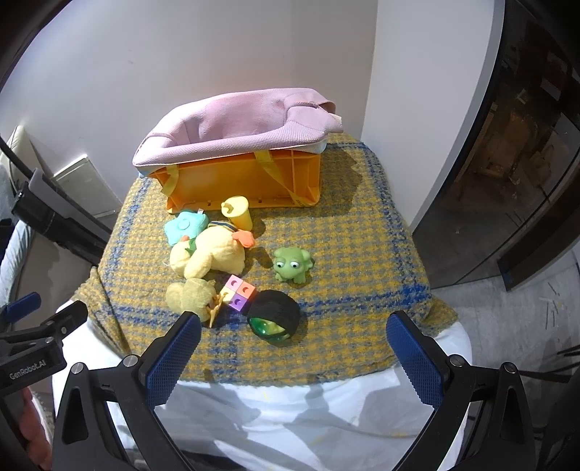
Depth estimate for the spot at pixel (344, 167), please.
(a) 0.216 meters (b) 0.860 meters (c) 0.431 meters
(c) 0.431 meters
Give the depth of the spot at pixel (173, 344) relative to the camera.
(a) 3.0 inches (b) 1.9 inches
(a) 3.0 inches
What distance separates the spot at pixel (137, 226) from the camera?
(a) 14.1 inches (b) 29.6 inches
(a) 14.1 inches
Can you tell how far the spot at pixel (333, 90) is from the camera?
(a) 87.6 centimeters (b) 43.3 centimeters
(b) 43.3 centimeters
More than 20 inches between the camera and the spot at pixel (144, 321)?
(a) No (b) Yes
(a) No
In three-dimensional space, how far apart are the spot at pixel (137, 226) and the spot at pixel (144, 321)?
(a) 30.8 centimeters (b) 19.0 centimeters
(b) 19.0 centimeters
